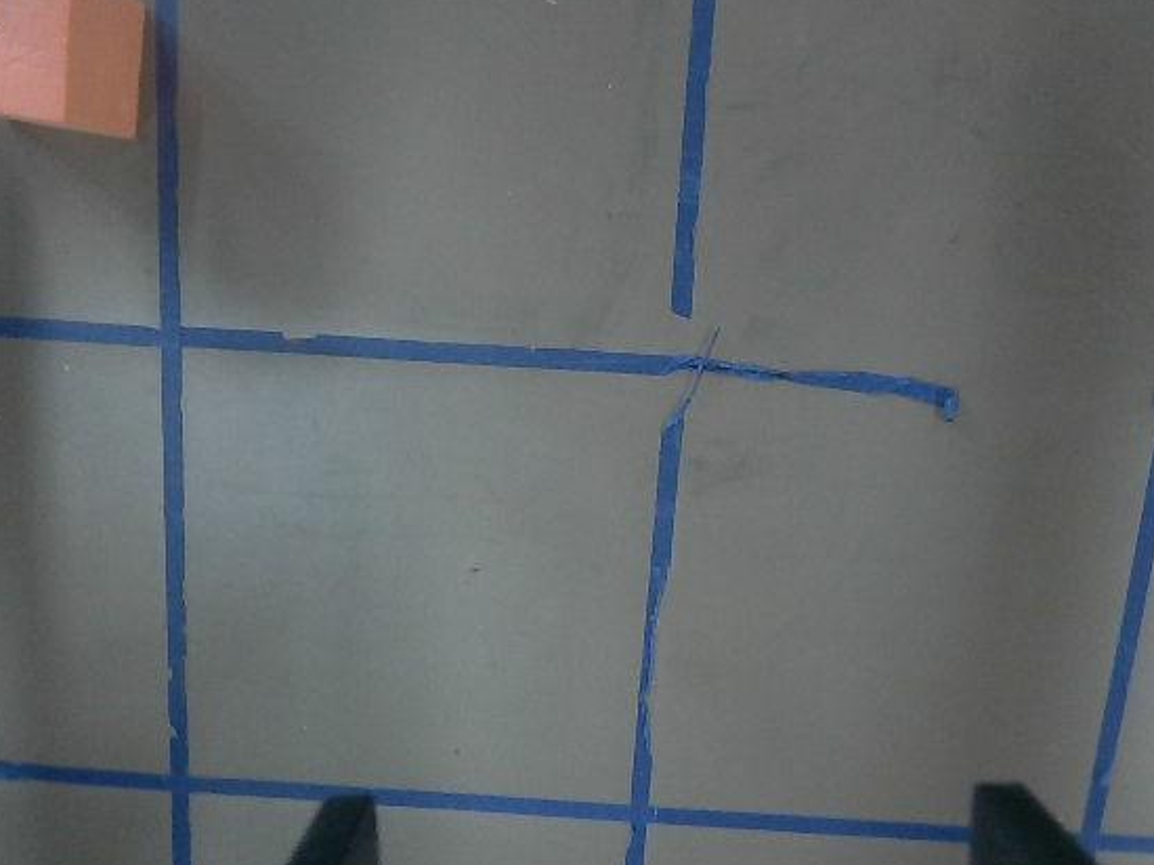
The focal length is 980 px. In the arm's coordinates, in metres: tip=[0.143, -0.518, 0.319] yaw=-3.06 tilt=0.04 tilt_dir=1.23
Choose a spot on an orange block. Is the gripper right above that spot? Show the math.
Orange block: pixel (57, 59)
Where the gripper would land: (635, 488)
Error right in the image ≈ -0.229 m
Error up in the image ≈ 0.190 m
Image right, in the arm's axes = (cos(yaw), sin(yaw)) = (cos(-3.06), sin(-3.06)) = (-0.997, -0.082)
Image up, in the arm's axes = (-sin(yaw), cos(yaw)) = (0.082, -0.997)
Move = error right × image right + error up × image up = -0.229 × (-0.997, -0.082) + 0.190 × (0.082, -0.997) = (0.244, -0.171) m
New position = tip + move = (0.143, -0.518) + (0.244, -0.171) = (0.387, -0.689) m
Distance to move = √(0.244² + (-0.171)²) = 0.298 m
Lined up (within 0.02 m)? 0.298 ≥ 0.02, so no
